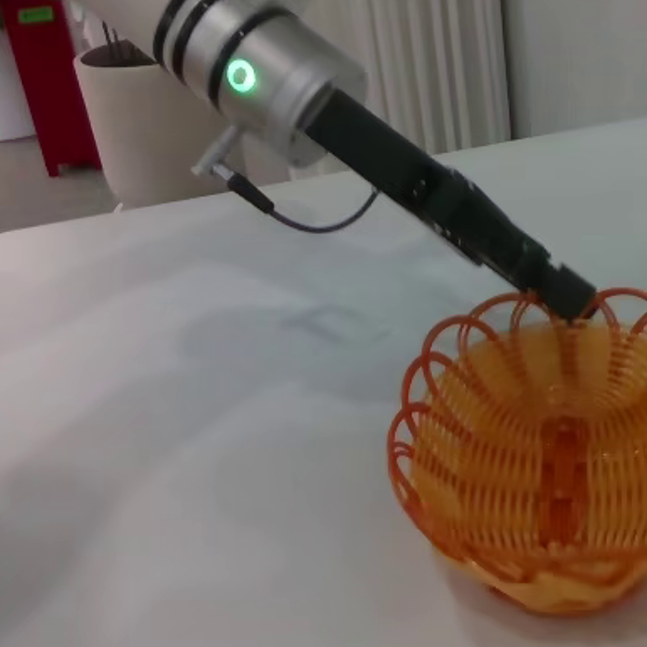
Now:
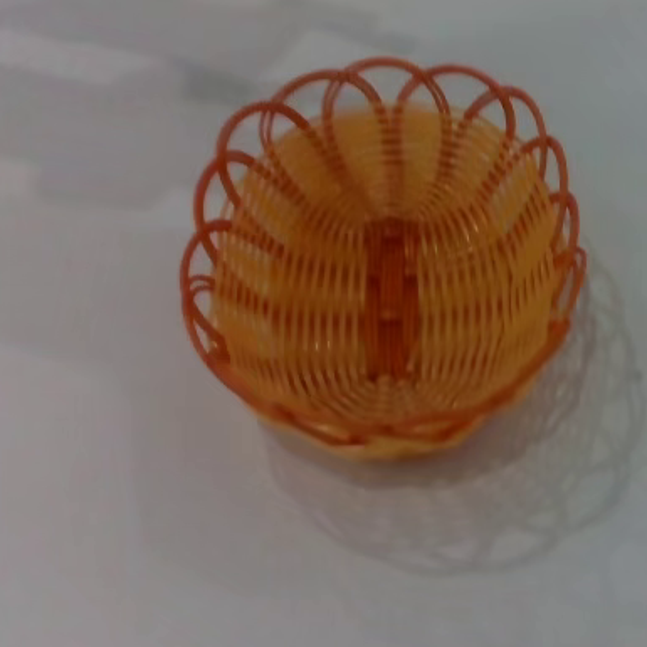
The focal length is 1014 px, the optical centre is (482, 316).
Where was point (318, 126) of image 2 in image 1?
[506, 339]
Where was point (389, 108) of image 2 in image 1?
[566, 326]
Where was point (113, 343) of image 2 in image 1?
[324, 510]
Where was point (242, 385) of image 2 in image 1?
[435, 526]
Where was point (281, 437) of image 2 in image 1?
[462, 591]
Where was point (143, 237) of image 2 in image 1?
[353, 430]
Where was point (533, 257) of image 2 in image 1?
out of view
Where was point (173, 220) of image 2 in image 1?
[379, 417]
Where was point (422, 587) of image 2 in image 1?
out of view
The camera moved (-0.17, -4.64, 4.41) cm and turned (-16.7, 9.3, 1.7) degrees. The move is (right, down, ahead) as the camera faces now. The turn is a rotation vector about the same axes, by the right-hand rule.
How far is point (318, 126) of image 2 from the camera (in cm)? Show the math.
Match in image 1: (506, 339)
Lens distortion: small
Corrected for the turn = (506, 339) rotated by (16.7, -9.3, -1.7) degrees = (333, 37)
Shift in y = 37 − 126 = -89 px
Pixels from centre = 37 − 316 = -279 px
Depth = (focal length × move down − pixels from centre × move ahead) ÷ shift = (1014 × (-4.64) − (-279) × 4.41) ÷ (-89) = (-4704.96 − (-1230.39)) ÷ (-89) = -3474.57 ÷ (-89) = 39.0 cm
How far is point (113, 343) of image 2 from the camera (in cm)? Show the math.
Match in image 1: (324, 510)
Lens distortion: small
Corrected for the turn = (324, 510) rotated by (16.7, -9.3, -1.7) degrees = (153, 220)
Shift in y = 220 − 343 = -123 px
Pixels from centre = 220 − 316 = -96 px
Depth = (focal length × move down − pixels from centre × move ahead) ÷ shift = (1014 × (-4.64) − (-96) × 4.41) ÷ (-123) = (-4704.96 − (-423.36)) ÷ (-123) = -4281.6 ÷ (-123) = 34.8 cm
